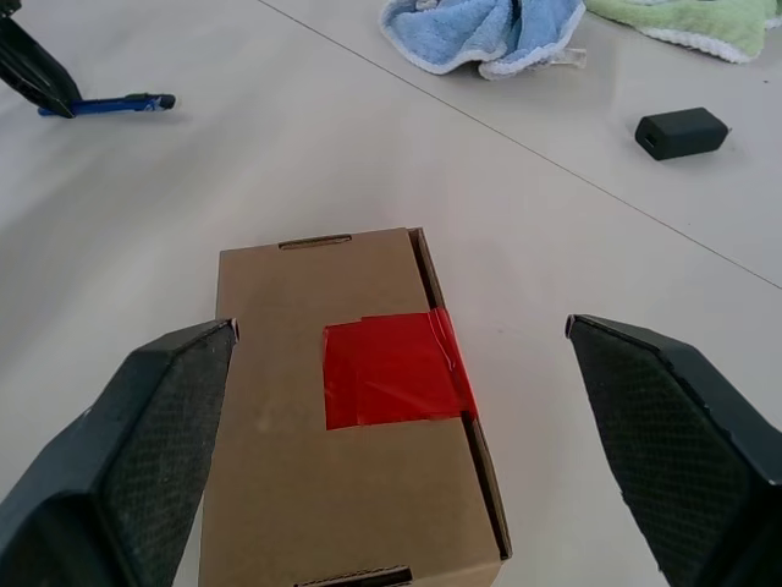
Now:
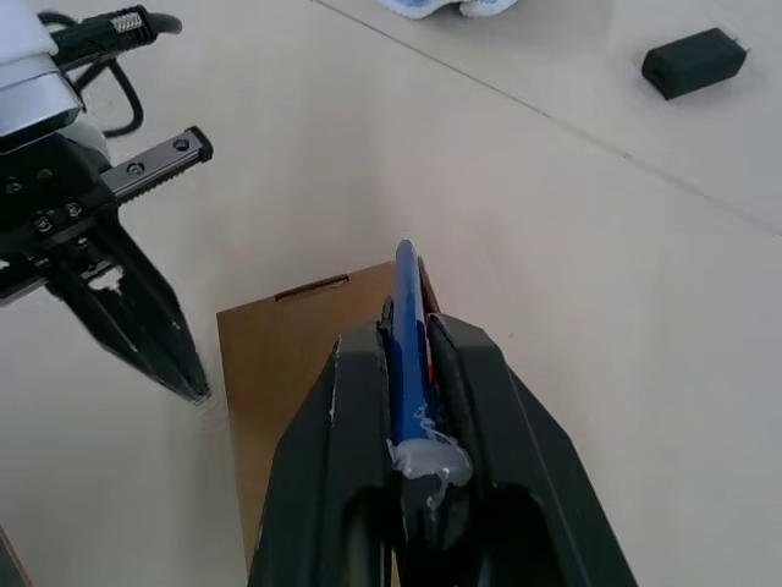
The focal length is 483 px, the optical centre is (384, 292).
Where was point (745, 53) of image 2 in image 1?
[728, 130]
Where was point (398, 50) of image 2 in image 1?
[421, 96]
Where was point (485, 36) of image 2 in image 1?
[499, 95]
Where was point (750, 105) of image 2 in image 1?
[731, 174]
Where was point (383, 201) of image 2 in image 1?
[390, 207]
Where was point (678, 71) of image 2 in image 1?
[669, 135]
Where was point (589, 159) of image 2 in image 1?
[584, 197]
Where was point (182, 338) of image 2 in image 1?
moved
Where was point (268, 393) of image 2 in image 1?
[257, 320]
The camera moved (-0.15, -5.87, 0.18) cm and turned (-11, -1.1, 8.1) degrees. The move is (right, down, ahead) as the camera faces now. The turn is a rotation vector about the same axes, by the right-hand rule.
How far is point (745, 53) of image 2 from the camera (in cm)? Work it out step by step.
Same point in image 1: (728, 130)
Lens distortion: small
Corrected for the turn = (728, 130) rotated by (11, 1.1, -8.1) degrees = (742, -40)
Disparity in y = -40 - 53 = -93 px
Pixels from centre = -40 - 292 = -332 px
Depth = (focal length * move down - pixels from centre * move ahead) / disparity = (483 * (-5.87) - (-332) * 0.18) / (-93) = (-2835.21 - (-59.76)) / (-93) = -2775.45 / (-93) = 29.8 cm
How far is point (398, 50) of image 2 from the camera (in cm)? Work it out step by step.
Same point in image 1: (421, 96)
Lens distortion: small
Corrected for the turn = (421, 96) rotated by (11, 1.1, -8.1) degrees = (397, -27)
Disparity in y = -27 - 50 = -77 px
Pixels from centre = -27 - 292 = -319 px
Depth = (focal length * move down - pixels from centre * move ahead) / disparity = (483 * (-5.87) - (-319) * 0.18) / (-77) = (-2835.21 - (-57.42)) / (-77) = -2777.79 / (-77) = 36.1 cm
